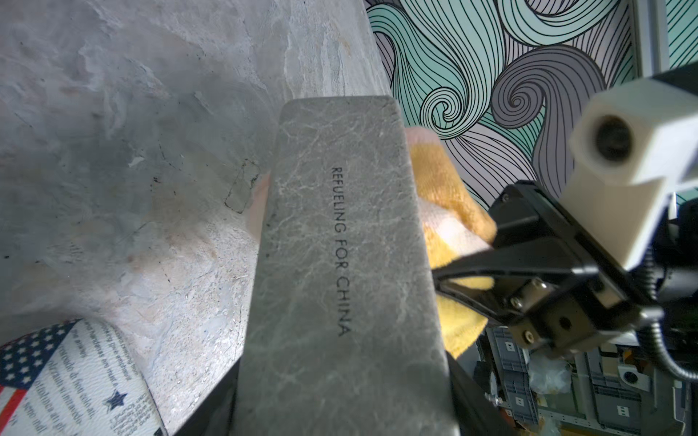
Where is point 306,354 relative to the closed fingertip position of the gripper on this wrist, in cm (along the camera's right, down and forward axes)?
(-1.3, -0.8, -1.1)

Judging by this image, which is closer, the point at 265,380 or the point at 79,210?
the point at 265,380

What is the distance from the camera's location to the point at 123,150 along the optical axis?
0.178m

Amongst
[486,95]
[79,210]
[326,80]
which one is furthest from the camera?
[486,95]

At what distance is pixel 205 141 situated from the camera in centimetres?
22.4

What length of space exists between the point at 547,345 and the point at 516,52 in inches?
22.30

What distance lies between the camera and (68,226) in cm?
15.2

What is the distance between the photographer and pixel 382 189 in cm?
11.3

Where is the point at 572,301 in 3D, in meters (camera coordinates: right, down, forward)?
(0.130, 0.042, 0.139)

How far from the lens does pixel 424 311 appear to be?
0.090 meters

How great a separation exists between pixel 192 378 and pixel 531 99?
0.695m

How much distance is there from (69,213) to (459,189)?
9.55 inches

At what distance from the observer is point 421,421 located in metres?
0.076

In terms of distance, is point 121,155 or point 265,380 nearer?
point 265,380

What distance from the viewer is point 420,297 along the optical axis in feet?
0.302

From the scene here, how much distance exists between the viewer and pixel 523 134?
0.537m

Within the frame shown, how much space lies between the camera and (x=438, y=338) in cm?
8.7

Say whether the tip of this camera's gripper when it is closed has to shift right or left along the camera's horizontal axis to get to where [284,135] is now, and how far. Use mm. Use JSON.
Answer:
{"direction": "left", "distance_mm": 33}

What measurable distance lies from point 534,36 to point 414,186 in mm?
590

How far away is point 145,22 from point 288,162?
8.09 inches

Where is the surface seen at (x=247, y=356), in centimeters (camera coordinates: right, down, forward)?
(-3.3, 4.3, 8.3)

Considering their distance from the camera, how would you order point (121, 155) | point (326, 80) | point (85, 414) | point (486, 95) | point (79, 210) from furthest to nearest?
1. point (486, 95)
2. point (326, 80)
3. point (121, 155)
4. point (79, 210)
5. point (85, 414)

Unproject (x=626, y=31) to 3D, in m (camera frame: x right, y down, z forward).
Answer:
(0.480, -0.306, 0.416)

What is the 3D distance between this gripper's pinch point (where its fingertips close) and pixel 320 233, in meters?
0.048

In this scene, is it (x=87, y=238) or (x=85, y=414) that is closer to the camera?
(x=85, y=414)

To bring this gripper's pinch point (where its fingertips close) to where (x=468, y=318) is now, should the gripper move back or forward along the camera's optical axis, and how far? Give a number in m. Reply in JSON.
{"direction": "forward", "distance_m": 0.064}

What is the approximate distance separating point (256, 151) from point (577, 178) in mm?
263
